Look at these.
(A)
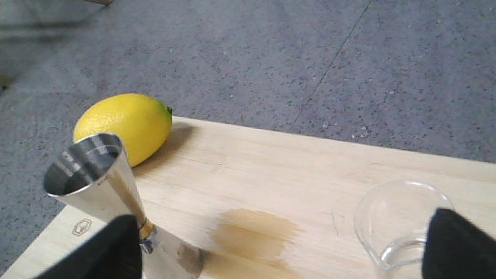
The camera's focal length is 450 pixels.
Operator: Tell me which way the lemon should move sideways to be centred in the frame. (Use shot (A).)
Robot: Right
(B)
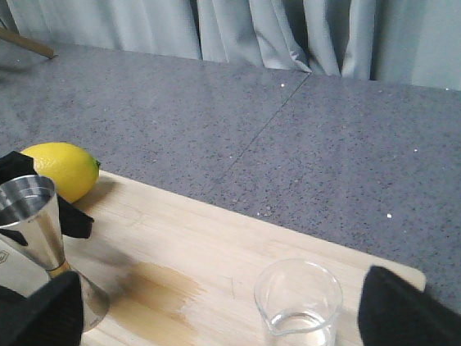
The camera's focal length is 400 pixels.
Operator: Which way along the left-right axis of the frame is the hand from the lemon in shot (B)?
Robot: Right
